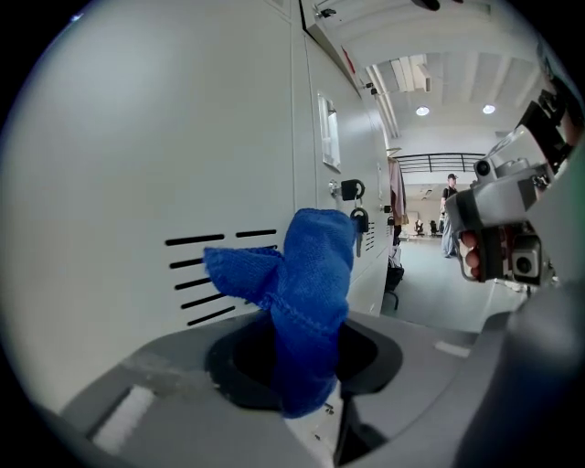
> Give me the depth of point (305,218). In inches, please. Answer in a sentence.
Point (305,218) has a depth from the camera of 4.0 inches.
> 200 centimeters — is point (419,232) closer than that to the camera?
No
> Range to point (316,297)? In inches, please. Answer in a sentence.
The z-distance from the camera to point (316,297) is 2.9 inches.
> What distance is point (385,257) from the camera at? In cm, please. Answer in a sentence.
The distance between the lens and point (385,257) is 45.7 centimeters.
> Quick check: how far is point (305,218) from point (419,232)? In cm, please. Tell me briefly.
Straight-line distance, point (305,218) to point (419,232): 546.9 centimeters.
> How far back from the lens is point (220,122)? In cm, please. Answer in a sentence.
From where the picture was taken, point (220,122) is about 6.4 centimeters away.
